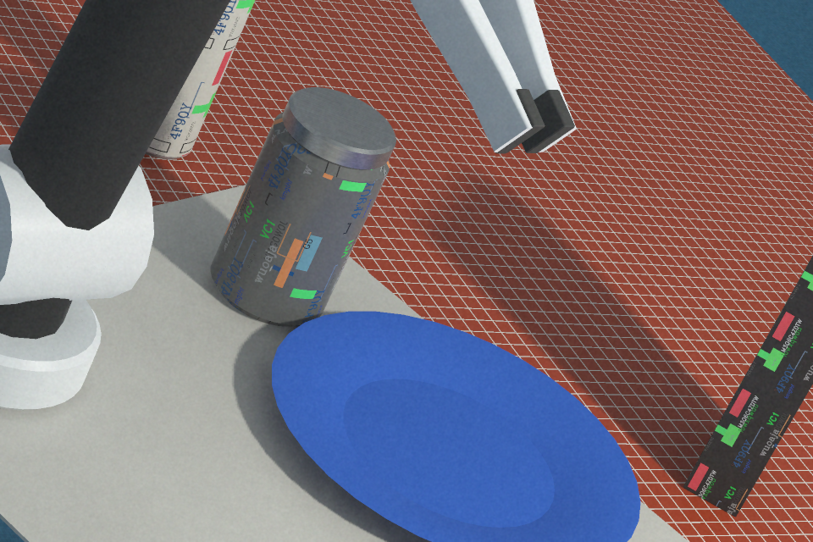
Question: I'd like the distance from the camera to the spot at pixel column 74, row 384. Answer in m. Digits only.
Answer: 1.60

Question: Tell me how far into the scene the plate at column 450, row 433 sits, measured from the camera. Answer in m. Digits only.
Answer: 1.74

Question: What distance is the jar at column 303, row 207 from the camera at in m? Digits only.
Answer: 1.72

Question: Report the depth value at the spot at pixel column 313, row 517. Answer in m. Digits only.
Answer: 1.61

Question: Work out which of the spot at pixel column 146, row 73 and the spot at pixel column 493, row 346 is closer to the camera.
Answer: spot at pixel column 146, row 73

Question: hey which is further back, the spot at pixel column 54, row 313 or the spot at pixel column 749, row 299
Answer: spot at pixel column 749, row 299

Question: The spot at pixel column 204, row 412 is how far from the camera in m? Digits only.
Answer: 1.66

Question: Not the pixel distance, the real one: how far is the plate at column 450, row 433 from the jar at column 303, row 207 in m? Digits only.
Answer: 0.17

